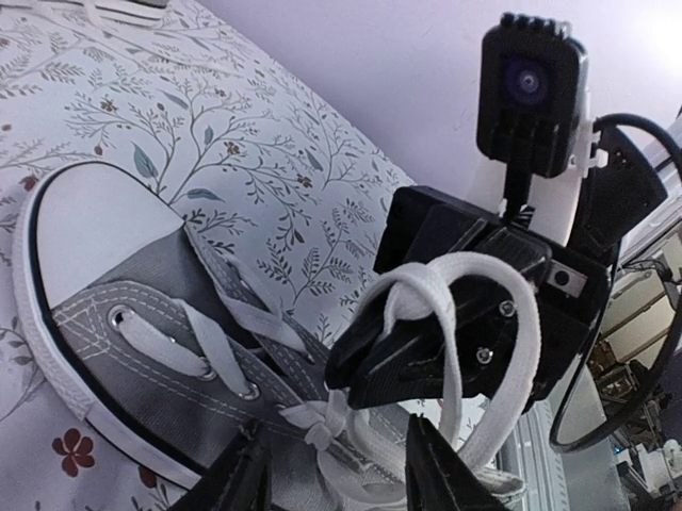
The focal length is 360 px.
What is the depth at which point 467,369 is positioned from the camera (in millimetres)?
124

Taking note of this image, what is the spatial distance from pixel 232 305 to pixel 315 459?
6.3cm

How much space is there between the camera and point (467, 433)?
25.7 centimetres

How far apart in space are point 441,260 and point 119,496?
0.137m

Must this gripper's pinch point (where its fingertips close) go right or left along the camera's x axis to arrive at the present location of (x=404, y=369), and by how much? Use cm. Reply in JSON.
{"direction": "right", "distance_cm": 1.8}

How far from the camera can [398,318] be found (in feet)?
0.300

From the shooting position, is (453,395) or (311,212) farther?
(311,212)

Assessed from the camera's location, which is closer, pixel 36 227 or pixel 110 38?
pixel 36 227

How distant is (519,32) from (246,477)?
143 mm

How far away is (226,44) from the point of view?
42.2 centimetres

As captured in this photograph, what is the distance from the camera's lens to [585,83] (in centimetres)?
9.1

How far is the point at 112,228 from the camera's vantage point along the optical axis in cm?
11.3

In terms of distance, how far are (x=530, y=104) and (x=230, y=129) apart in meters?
0.257

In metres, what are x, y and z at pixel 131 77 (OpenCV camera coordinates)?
(-0.169, -0.143, 0.243)

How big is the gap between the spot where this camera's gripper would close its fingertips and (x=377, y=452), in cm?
1.6

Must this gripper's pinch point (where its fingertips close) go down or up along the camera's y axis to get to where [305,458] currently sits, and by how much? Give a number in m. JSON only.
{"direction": "down", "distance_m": 0.023}

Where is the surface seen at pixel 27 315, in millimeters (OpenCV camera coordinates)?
(-104, 22, 89)

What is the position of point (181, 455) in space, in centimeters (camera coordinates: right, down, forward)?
(-5.1, 6.6, 9.8)

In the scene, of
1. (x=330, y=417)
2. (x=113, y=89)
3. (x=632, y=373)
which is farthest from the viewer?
(x=632, y=373)

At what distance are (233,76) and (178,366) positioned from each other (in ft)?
1.192

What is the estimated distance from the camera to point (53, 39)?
0.646 feet

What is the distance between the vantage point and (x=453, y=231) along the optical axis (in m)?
0.122

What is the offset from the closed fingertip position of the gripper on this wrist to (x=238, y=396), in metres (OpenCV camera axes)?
(-0.034, -0.003, 0.019)

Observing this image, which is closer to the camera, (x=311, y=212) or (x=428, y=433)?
(x=428, y=433)

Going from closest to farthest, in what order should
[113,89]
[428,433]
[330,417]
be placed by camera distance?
[428,433] → [330,417] → [113,89]

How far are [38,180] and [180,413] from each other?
140 mm

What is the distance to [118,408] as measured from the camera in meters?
0.094
